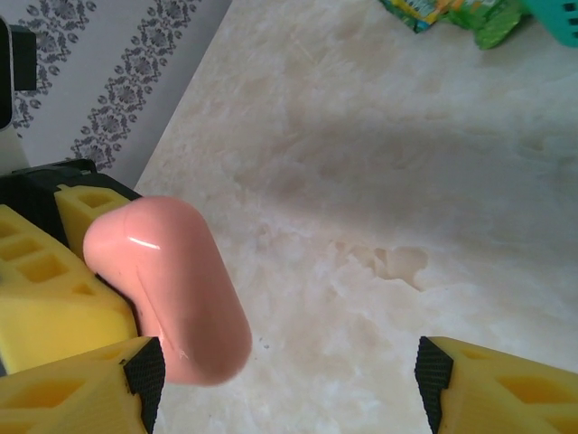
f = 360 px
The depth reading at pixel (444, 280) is 21.9 cm.
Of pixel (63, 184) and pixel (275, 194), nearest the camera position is pixel (63, 184).
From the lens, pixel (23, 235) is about 10.8 cm away.
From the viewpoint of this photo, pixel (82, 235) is 12.8 cm away.
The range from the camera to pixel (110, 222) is 9.8 cm.
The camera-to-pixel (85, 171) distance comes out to 16.0 cm.
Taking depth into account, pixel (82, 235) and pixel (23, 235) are 2.1 cm apart.
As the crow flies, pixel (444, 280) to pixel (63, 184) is 20.8 cm.
